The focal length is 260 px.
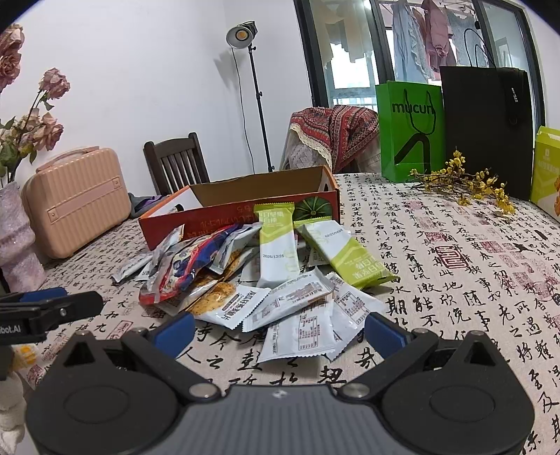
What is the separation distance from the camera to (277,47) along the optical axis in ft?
4.990

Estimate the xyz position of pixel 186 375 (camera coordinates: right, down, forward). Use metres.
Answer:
(-0.025, 0.033, 0.061)

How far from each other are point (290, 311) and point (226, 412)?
166 millimetres

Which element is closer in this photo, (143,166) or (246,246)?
(246,246)

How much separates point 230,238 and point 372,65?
2973mm

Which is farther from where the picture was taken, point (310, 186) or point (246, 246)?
point (310, 186)

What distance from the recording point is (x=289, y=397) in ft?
0.176

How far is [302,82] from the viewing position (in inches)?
67.28

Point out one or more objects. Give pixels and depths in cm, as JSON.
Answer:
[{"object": "open red cardboard box", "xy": [224, 217], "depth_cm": 37.8}, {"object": "red packet", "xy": [182, 266], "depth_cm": 27.8}]

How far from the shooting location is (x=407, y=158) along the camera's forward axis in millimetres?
581

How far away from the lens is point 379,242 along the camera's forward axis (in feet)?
1.139

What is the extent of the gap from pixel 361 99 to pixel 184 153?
2286 mm

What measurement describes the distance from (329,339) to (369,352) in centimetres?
3.9

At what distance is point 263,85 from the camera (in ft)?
5.307

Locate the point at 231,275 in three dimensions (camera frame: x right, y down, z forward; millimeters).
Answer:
(-62, 28, 325)

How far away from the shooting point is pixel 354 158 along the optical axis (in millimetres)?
1212

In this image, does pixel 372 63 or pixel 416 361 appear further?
pixel 372 63

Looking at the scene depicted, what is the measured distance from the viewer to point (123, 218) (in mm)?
663
